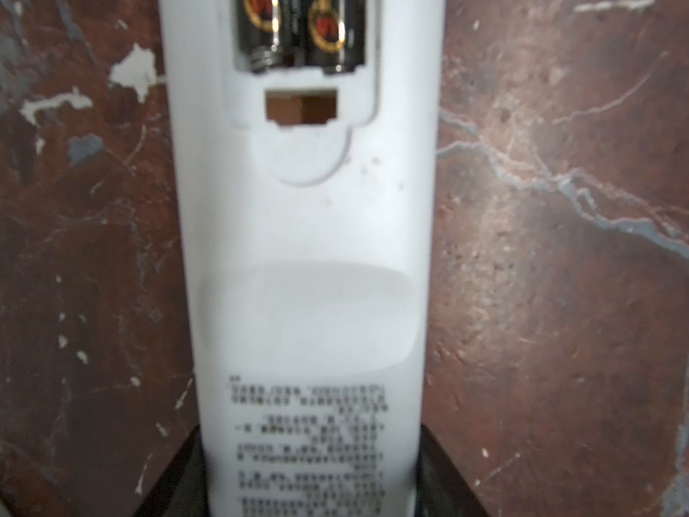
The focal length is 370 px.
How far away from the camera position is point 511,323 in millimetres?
94

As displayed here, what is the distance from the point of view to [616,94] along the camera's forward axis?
80mm

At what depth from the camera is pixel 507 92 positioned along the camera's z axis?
0.259 ft

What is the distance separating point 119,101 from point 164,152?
0.045 ft

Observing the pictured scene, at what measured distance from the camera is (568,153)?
0.273 feet

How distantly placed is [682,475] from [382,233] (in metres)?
0.108

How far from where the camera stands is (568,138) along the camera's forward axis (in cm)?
8.2

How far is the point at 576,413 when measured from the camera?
0.333ft

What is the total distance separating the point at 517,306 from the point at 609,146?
3.8 cm

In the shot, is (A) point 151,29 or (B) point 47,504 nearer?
(A) point 151,29

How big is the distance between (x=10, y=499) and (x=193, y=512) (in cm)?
7.5

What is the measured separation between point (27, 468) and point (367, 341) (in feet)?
0.349

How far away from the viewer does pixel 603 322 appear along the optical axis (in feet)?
0.311

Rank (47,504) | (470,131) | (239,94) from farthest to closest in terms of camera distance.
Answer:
(47,504), (470,131), (239,94)

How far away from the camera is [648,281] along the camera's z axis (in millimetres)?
92

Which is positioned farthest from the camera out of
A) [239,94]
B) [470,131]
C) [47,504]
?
[47,504]

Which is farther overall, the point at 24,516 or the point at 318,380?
the point at 24,516

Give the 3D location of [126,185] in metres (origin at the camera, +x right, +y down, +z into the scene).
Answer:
(-0.051, -0.016, 0.080)

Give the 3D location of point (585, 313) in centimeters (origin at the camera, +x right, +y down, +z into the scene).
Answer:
(5.7, 1.2, 9.4)

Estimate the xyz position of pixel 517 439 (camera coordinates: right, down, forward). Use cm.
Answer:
(4.5, 4.4, 10.3)

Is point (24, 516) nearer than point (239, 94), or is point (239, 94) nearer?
point (239, 94)

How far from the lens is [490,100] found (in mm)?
79

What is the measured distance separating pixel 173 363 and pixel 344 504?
0.051m
